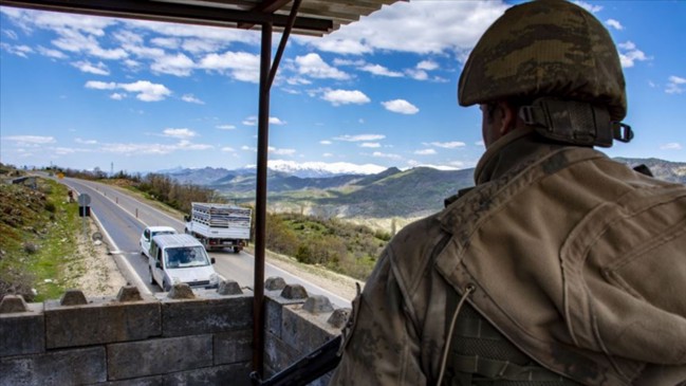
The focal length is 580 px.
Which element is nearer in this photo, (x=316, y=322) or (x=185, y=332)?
(x=316, y=322)

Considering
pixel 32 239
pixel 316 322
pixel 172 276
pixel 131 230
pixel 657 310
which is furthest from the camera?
pixel 131 230

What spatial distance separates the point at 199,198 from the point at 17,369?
1848cm

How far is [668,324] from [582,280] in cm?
14

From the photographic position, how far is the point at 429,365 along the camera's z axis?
103 centimetres

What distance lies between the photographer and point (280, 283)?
4.33 m

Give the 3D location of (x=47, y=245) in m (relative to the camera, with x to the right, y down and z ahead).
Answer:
(-9.20, 1.64, 17.95)

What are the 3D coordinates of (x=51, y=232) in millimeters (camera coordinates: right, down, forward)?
(-9921, 1330, 19641)

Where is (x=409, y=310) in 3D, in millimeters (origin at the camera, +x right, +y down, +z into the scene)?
(117, 205, 1011)

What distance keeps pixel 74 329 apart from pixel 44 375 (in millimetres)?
331

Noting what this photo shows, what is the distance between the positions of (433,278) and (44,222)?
22.1 m

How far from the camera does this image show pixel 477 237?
1.01m

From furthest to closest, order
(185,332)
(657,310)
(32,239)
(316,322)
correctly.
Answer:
(32,239) > (185,332) > (316,322) > (657,310)

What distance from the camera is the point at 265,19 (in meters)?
3.94

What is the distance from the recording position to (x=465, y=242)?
100 centimetres

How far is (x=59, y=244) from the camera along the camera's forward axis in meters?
18.8

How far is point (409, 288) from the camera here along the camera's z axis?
102 centimetres

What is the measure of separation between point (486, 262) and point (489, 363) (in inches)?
6.7

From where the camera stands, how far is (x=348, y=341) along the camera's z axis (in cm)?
110

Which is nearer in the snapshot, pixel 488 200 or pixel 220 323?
pixel 488 200

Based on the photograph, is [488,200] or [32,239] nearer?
[488,200]

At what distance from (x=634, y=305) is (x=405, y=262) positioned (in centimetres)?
38

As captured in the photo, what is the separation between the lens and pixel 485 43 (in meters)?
1.17
